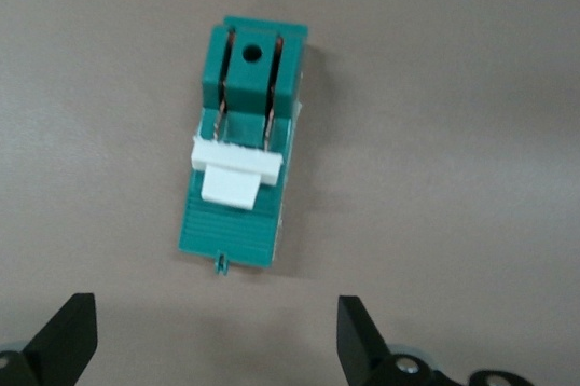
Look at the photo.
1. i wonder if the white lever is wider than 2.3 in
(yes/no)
No
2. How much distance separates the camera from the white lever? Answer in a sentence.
From the lens, the white lever is about 7 in away.
